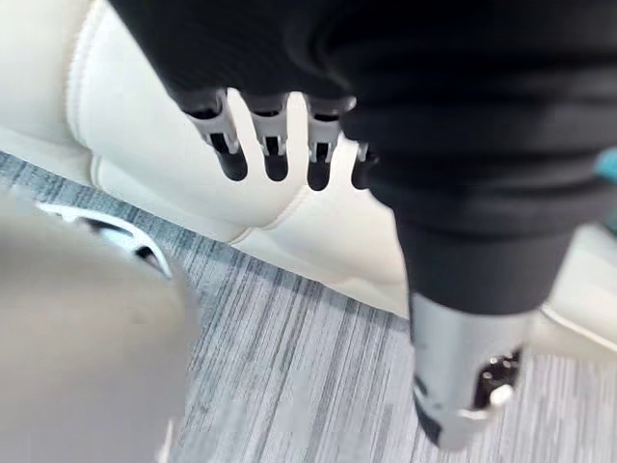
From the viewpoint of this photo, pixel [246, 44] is 0.062 metres away.
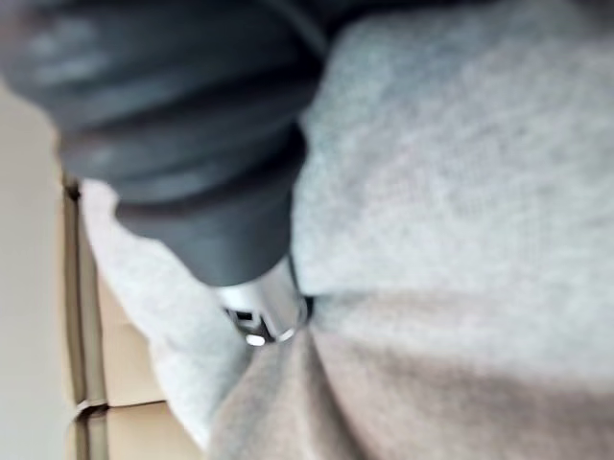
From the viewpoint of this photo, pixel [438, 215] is 0.063 metres away.
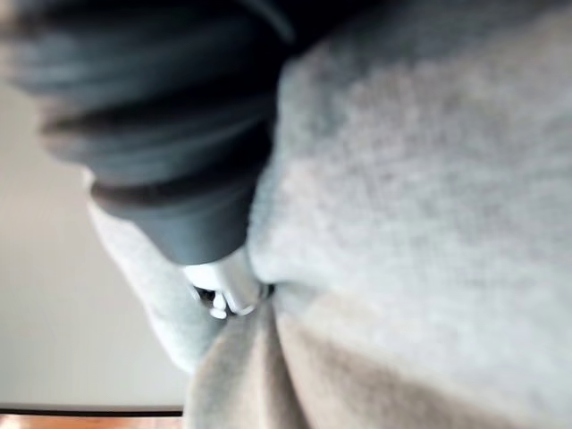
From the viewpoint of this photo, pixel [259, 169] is 0.064 metres away.
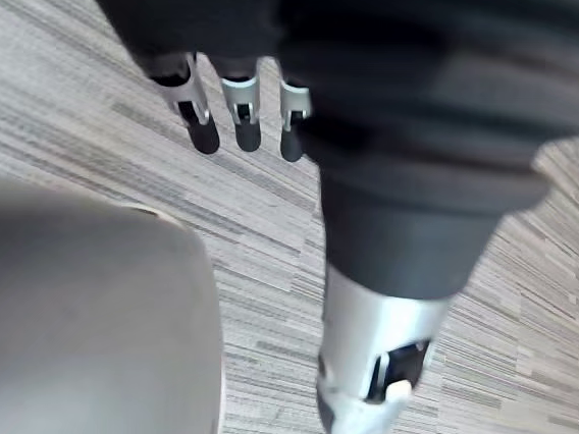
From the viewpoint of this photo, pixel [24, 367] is 0.086 metres away.
